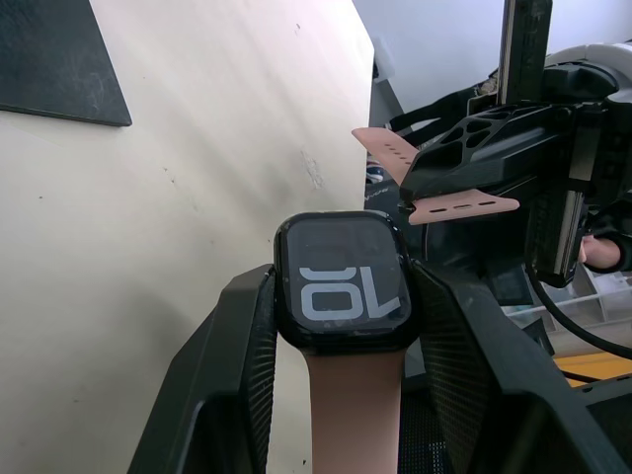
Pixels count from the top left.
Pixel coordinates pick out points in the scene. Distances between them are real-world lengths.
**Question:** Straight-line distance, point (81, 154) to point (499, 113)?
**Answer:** Approx. 14.0 centimetres

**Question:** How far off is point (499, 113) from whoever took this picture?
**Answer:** Approx. 14.1 centimetres

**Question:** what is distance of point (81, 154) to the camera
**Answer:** Approx. 10.8 centimetres

